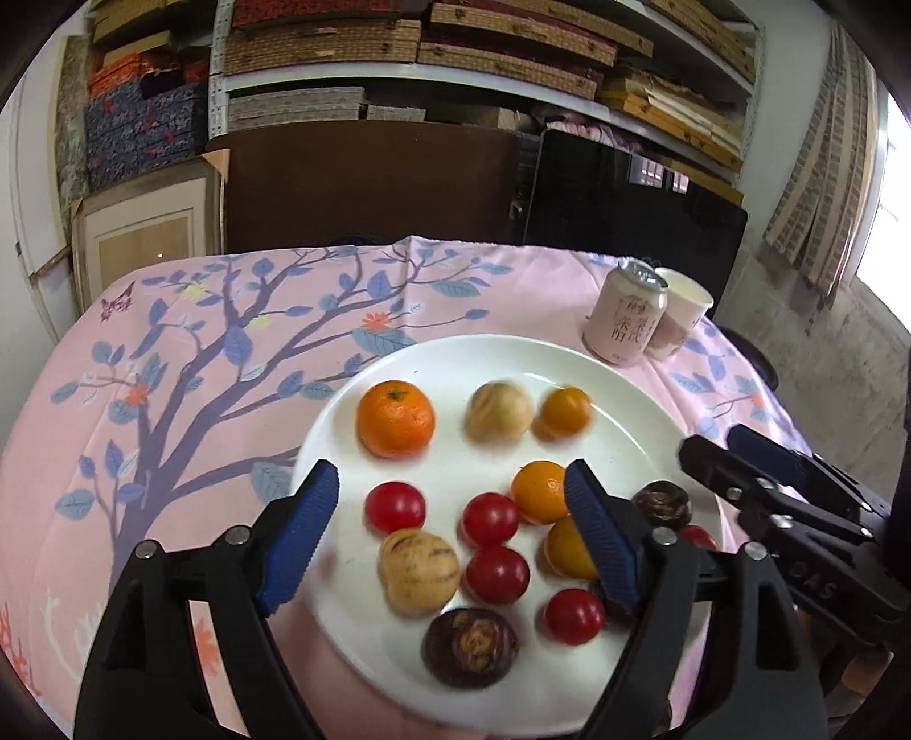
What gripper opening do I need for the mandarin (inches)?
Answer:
Around 1.8 in.
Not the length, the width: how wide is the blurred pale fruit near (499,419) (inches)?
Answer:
Around 1.6 in.
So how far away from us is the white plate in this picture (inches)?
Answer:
Around 9.9 in.
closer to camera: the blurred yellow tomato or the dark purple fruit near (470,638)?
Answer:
The dark purple fruit.
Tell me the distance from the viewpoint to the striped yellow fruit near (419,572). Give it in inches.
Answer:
Around 5.0 in.
